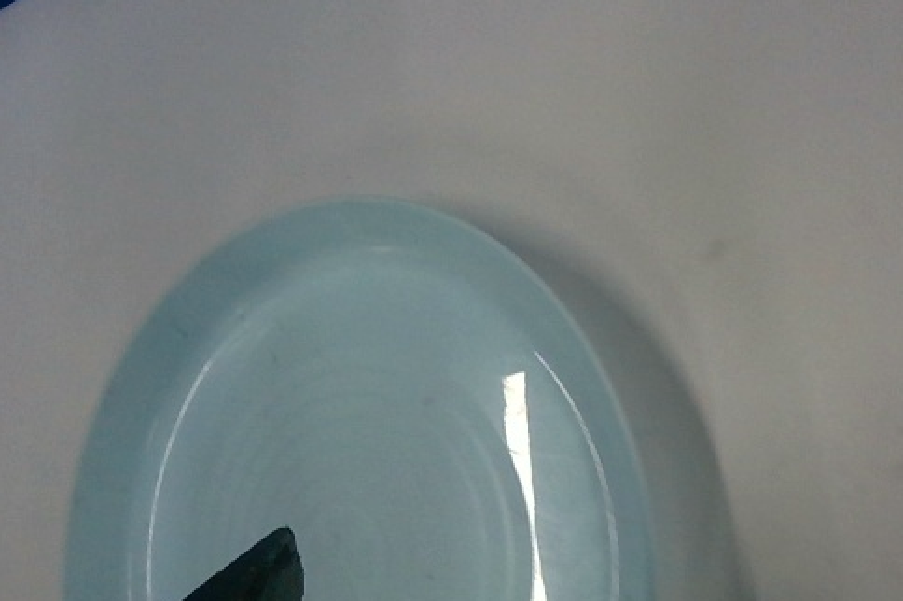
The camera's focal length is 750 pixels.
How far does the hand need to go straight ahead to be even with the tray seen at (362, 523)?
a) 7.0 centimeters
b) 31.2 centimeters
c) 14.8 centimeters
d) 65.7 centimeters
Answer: a
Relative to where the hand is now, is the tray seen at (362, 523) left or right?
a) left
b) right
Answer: a
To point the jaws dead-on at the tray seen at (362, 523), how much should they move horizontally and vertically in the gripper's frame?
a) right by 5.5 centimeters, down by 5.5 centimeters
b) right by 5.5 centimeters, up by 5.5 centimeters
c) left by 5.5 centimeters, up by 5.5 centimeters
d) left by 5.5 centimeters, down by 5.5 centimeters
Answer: d
